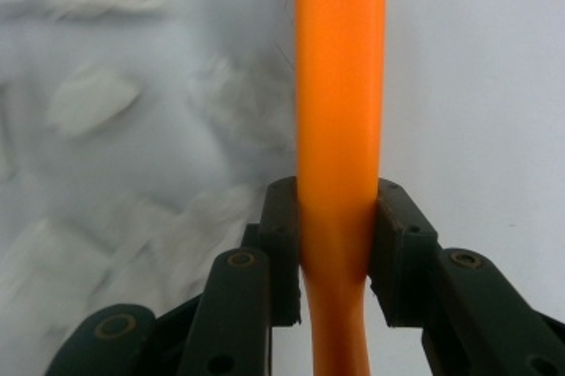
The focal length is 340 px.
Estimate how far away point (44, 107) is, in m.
0.133
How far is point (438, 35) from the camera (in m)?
0.171
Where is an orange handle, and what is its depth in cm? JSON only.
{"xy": [340, 22], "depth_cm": 7.8}
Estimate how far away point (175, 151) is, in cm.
14.5
